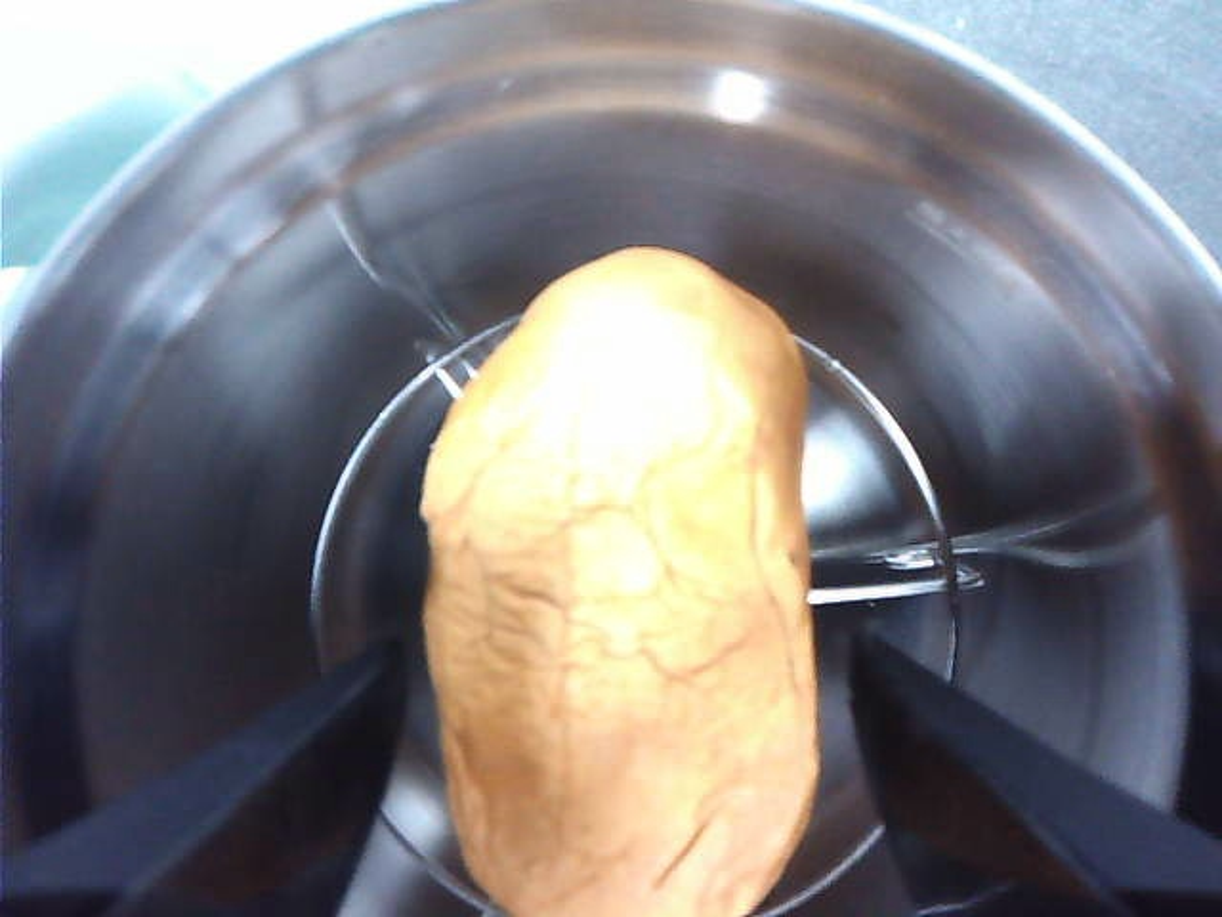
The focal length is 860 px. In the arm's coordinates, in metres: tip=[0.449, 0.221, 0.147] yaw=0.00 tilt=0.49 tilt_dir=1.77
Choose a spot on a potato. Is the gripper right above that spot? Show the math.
Potato: pixel (617, 616)
Where the gripper would land: (633, 662)
Gap right in the picture ≈ 0.001 m
Gap up in the picture ≈ 0.009 m
Picture right, in the arm's axes = (cos(yaw), sin(yaw)) = (cos(0.00), sin(0.00)) = (1.000, 0.000)
Picture up, in the arm's axes = (-sin(yaw), cos(yaw)) = (0.000, 1.000)
Move = gap right × picture right + gap up × picture up = 0.001 × (1.000, 0.000) + 0.009 × (0.000, 1.000) = (0.001, 0.009) m
New position = tip + move = (0.449, 0.221) + (0.001, 0.009) = (0.450, 0.230) m
Distance to move = √(0.001² + 0.009²) = 0.009 m
Lined up (within 0.02 m)? 0.009 < 0.02, so yes
